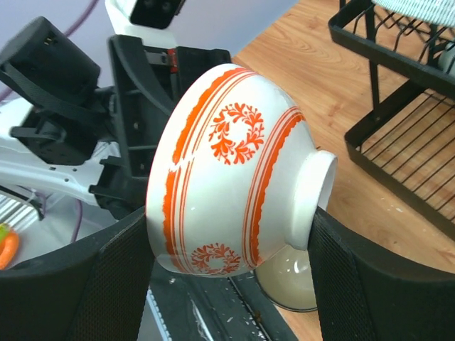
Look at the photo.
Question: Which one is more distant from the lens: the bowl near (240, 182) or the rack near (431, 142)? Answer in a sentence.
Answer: Between the rack near (431, 142) and the bowl near (240, 182), the one that lies farther from the camera is the rack.

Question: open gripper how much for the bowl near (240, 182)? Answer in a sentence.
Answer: The real-world width of the bowl near (240, 182) is close to 6.8 cm.

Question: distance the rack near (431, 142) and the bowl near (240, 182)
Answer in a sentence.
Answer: The distance of the rack near (431, 142) from the bowl near (240, 182) is about 42.3 cm.

